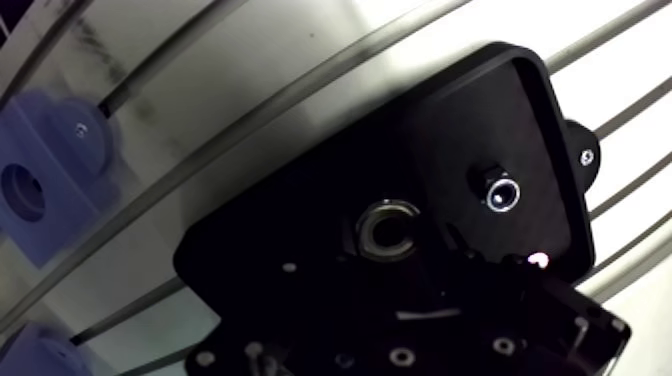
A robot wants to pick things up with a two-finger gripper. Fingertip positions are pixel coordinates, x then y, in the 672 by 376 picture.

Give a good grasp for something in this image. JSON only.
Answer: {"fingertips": [[465, 216], [522, 157]]}

